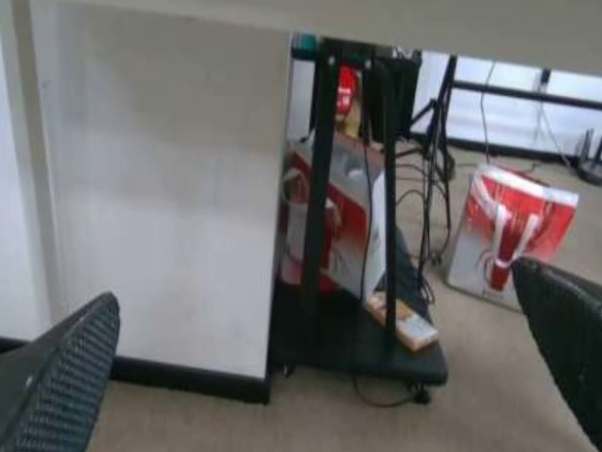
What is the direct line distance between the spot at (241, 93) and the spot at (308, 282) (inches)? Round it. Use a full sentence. The distance of the spot at (241, 93) from the spot at (308, 282) is about 15 inches.
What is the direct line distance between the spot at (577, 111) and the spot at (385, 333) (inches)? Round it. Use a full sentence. The distance of the spot at (577, 111) from the spot at (385, 333) is about 96 inches.
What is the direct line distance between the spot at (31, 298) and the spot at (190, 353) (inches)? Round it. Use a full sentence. The distance of the spot at (31, 298) from the spot at (190, 353) is about 14 inches.
